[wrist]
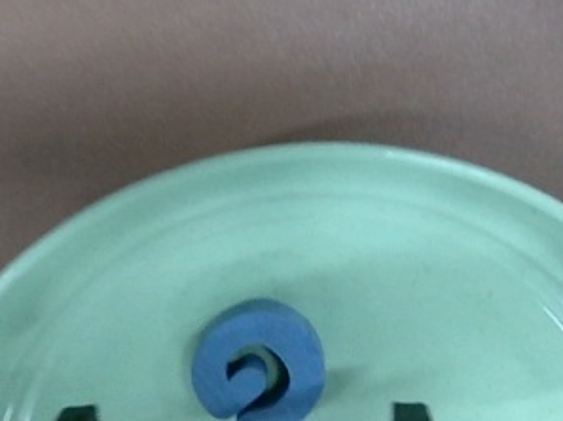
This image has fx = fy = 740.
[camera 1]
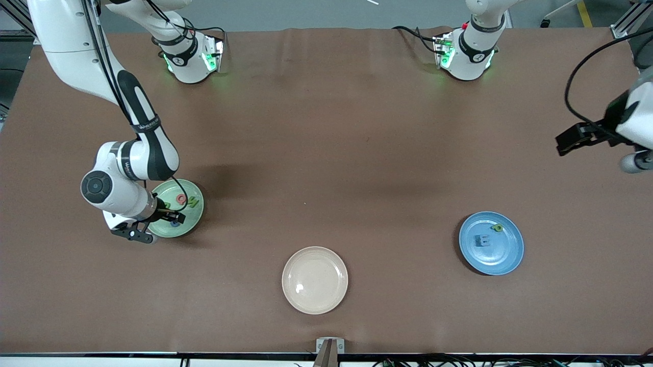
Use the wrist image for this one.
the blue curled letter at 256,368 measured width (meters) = 0.033
